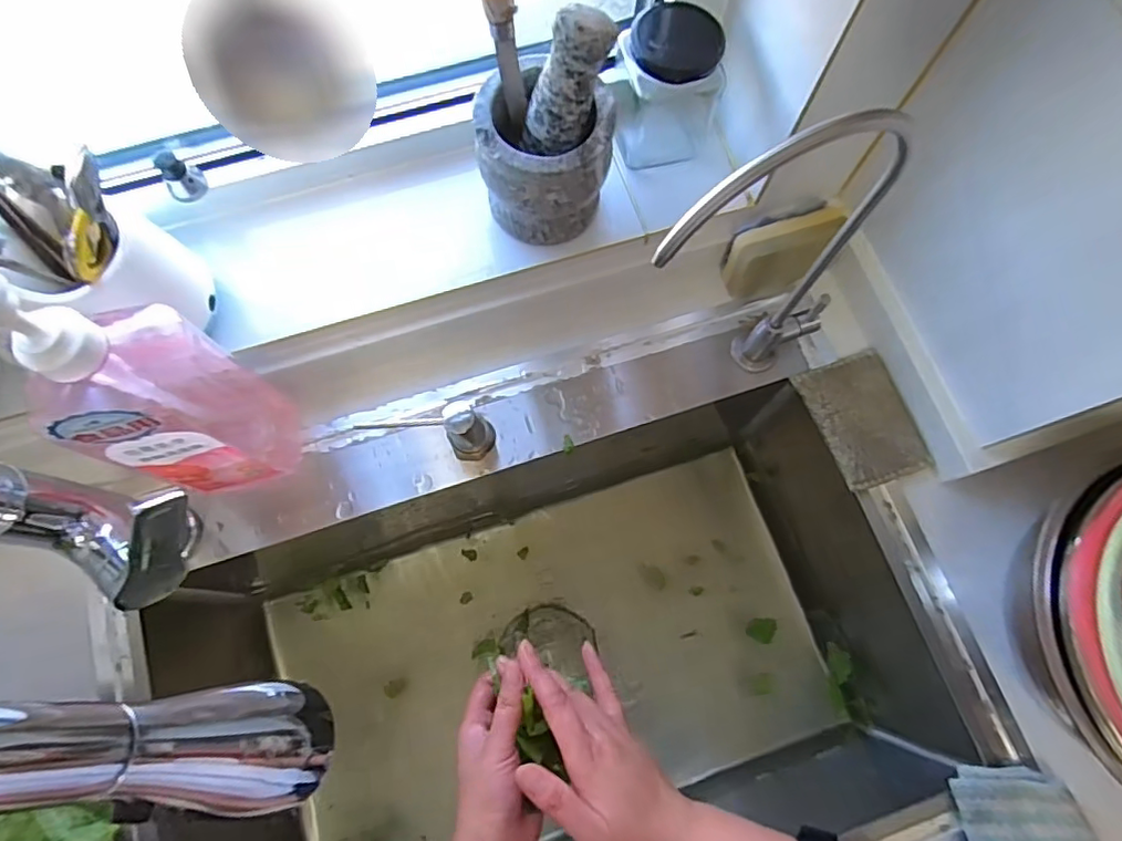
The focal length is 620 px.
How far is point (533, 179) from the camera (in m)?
0.457
